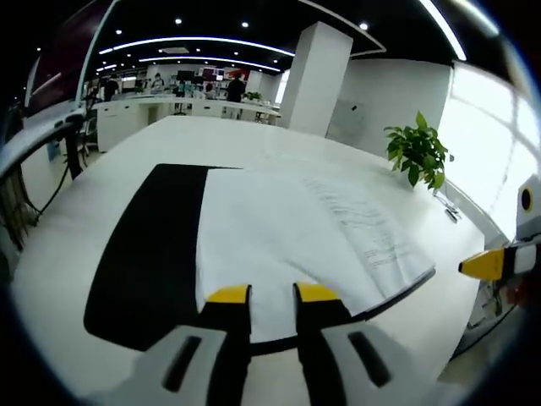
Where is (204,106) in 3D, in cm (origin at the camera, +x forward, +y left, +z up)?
(184.8, 83.1, 119.1)

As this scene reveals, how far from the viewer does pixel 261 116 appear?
14.570 feet

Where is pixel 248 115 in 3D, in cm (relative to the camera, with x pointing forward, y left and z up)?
(436.1, 65.7, 235.5)

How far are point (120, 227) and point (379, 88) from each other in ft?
11.92

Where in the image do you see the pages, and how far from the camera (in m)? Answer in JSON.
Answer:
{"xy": [279, 229], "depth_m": 0.218}

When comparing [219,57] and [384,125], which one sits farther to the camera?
[219,57]

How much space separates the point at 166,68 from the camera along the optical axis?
169.04 inches

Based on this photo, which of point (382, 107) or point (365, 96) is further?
point (365, 96)

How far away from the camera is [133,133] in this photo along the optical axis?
164.9cm

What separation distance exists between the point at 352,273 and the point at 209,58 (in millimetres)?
7164

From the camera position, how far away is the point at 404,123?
1.92 m

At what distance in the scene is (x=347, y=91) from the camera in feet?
9.81

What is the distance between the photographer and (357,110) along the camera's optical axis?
269.3 cm

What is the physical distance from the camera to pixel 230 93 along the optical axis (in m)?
3.65

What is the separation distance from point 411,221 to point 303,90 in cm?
263.1

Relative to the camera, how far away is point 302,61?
7.091 feet

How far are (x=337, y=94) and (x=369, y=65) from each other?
1261 mm

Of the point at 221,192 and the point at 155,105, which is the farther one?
the point at 155,105
